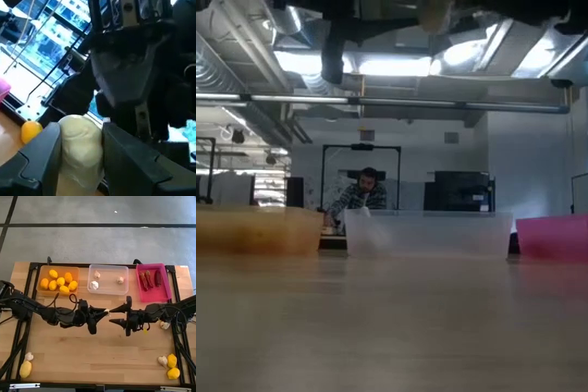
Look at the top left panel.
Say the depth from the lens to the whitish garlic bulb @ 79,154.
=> About 10.2 centimeters.
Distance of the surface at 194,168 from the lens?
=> About 52.5 centimeters.
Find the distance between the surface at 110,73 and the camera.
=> About 16.2 centimeters.
